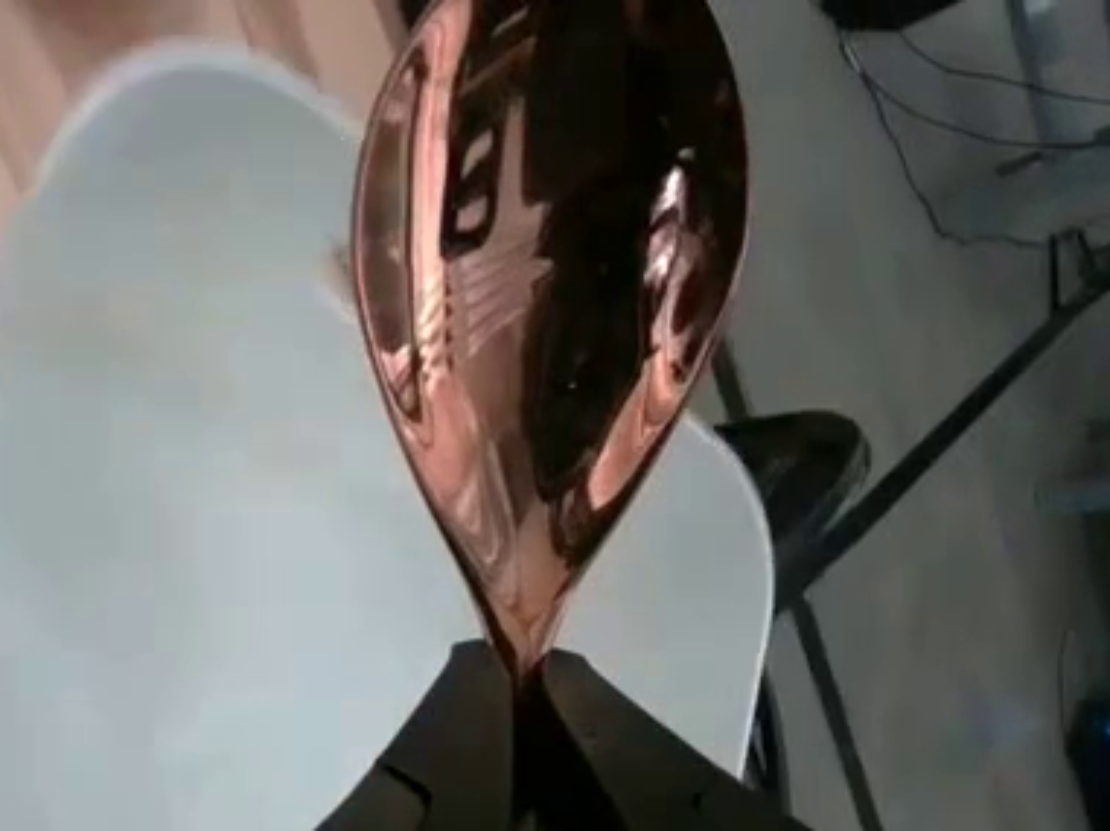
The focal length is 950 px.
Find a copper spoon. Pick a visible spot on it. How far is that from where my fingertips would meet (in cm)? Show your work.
Where the fingertips would meet: at (526, 689), depth: about 10.9 cm
Copper spoon: at (546, 246), depth: about 9.3 cm
Ahead = object depth - fingertip depth = 9.3 - 10.9 = -1.6 cm
Right of the fingertips: about 0.0 cm
Down from the fingertips: about -4.6 cm
Distance = sqrt(ahead^2 + right^2 + down^2) = sqrt((-1.6)^2 + 0.0^2 + (-4.6)^2) = 4.9 cm
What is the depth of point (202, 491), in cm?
19.2
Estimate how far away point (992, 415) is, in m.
2.675
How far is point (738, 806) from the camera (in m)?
0.069
